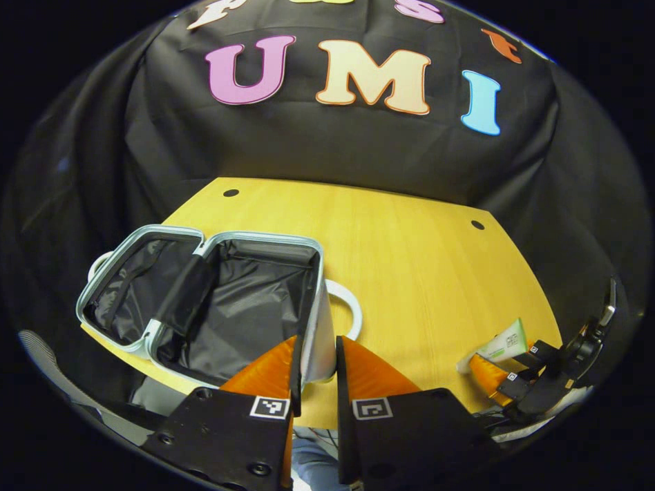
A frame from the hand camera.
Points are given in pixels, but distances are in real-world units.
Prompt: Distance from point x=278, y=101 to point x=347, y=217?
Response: About 46.3 centimeters.

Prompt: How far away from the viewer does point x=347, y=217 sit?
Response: About 59.7 centimeters.

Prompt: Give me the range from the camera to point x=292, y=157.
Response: About 68.7 centimeters.

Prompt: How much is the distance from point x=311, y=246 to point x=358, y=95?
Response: About 52.3 centimeters.

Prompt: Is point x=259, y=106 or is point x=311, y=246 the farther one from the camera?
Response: Point x=259, y=106.

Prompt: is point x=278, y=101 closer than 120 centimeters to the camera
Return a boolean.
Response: True

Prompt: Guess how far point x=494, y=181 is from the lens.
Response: About 61.3 centimeters.

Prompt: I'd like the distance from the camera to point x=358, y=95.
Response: About 49.7 centimeters.

